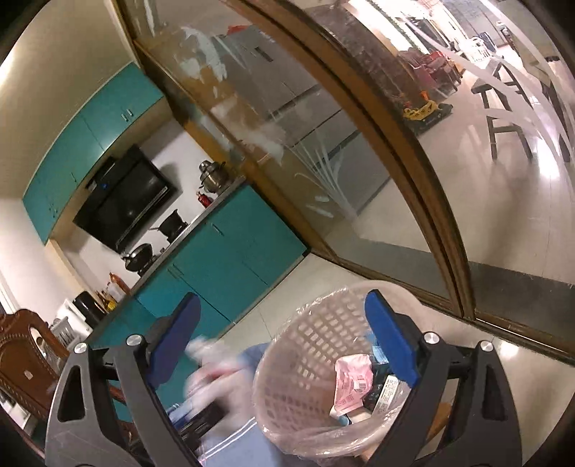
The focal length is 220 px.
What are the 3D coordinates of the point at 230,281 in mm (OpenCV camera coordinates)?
(-400, 358, 1583)

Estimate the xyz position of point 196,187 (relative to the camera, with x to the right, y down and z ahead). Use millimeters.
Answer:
(-818, -424, 1923)

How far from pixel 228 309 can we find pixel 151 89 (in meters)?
1.921

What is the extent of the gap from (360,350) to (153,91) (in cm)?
209.1

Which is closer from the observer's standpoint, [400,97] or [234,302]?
[400,97]

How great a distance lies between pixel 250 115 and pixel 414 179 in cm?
61.1

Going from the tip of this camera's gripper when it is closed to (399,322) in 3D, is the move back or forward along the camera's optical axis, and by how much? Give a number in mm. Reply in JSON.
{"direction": "back", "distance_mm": 51}

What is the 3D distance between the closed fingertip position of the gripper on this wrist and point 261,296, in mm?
1609

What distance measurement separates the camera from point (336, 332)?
38.5 centimetres

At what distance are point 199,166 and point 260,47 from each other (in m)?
1.664

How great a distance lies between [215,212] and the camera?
4.957 ft

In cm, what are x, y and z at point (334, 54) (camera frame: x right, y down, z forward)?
(8.0, -28.6, 26.1)

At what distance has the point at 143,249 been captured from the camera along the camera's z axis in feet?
5.104

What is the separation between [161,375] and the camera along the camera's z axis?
0.206ft

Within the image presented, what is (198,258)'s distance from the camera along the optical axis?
1502 mm

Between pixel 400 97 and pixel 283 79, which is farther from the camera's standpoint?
pixel 283 79

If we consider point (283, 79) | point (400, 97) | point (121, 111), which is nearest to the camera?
point (400, 97)

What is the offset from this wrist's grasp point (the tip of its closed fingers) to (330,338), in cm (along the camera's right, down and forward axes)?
(8.8, 16.7, 25.8)

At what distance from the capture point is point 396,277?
0.769m

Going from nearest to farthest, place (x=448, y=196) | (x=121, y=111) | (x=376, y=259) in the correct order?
(x=448, y=196), (x=376, y=259), (x=121, y=111)

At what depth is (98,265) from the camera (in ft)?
5.471

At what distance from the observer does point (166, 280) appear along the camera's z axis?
144.6 cm

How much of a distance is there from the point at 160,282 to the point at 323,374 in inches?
57.40

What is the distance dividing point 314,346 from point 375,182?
38.8 cm

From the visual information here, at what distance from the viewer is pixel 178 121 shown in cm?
180.7

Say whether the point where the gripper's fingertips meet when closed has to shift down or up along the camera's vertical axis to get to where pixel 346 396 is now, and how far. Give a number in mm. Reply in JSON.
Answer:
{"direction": "down", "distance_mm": 220}

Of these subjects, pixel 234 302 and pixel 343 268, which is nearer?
pixel 343 268
